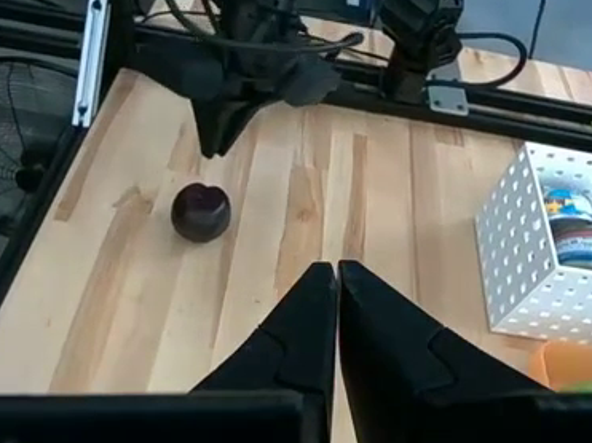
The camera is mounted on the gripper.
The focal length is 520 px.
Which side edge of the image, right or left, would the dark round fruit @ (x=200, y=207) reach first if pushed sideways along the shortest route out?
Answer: left
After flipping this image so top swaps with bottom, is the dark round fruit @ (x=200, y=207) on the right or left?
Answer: left
